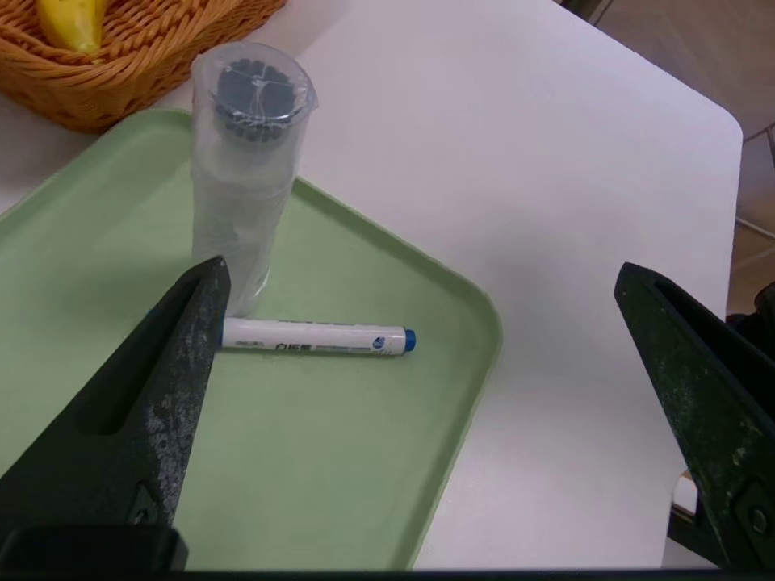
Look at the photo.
Prompt: Tell me the width of the bottle at pixel column 254, row 103 in the real world.
1) 0.057m
2) 0.037m
Response: 2

Prompt: How long would a straight line from the green tray at pixel column 329, row 436 to the marker at pixel column 275, row 336 be?
1) 0.060m
2) 0.235m
3) 0.118m
Response: 1

Prompt: Which is closer to where the photo was taken from, the bottle at pixel column 254, row 103 or the basket at pixel column 85, row 89?
1) the basket
2) the bottle
Response: 2

Prompt: Give the depth of the green tray at pixel column 329, row 436 relative to the camera.
1) 0.136m
2) 0.068m
3) 0.271m
4) 0.034m
Response: 3

